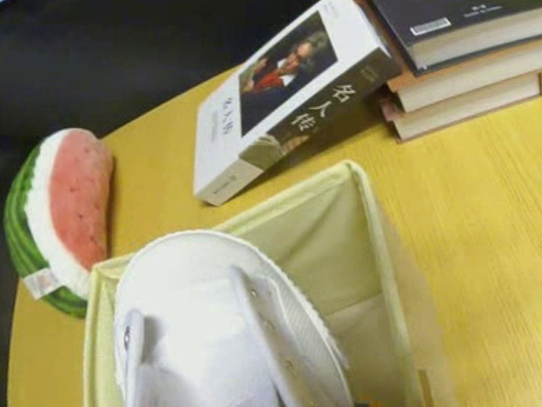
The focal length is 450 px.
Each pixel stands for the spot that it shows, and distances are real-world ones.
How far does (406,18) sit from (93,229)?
45.5 cm

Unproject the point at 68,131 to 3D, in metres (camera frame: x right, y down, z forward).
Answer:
(-0.294, -0.119, 0.598)

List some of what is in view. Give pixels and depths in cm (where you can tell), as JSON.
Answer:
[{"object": "open cream storage box", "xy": [346, 249], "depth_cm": 27.7}, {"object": "white shoe", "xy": [224, 378]}, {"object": "watermelon-slice plush", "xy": [61, 218], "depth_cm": 51.3}, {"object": "leaning book", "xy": [286, 95], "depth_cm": 43.2}]

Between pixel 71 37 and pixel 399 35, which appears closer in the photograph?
pixel 399 35

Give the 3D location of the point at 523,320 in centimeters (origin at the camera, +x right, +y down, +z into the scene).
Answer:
(19.1, 10.3, 29.7)

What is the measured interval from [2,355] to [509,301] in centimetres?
99.6

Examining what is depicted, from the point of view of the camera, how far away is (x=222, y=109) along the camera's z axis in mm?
538

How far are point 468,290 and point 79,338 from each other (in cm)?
49.0

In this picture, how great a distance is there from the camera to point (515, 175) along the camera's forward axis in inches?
14.52

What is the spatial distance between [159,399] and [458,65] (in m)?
0.376

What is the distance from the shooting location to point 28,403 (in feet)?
1.797

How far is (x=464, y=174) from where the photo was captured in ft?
1.302

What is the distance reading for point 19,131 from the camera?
0.755 m

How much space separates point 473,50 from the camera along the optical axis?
0.355m

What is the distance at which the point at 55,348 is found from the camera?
0.568 metres

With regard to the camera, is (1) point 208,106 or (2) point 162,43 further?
(2) point 162,43

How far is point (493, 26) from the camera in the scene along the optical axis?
0.331 m

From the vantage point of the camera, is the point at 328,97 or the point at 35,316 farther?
the point at 35,316
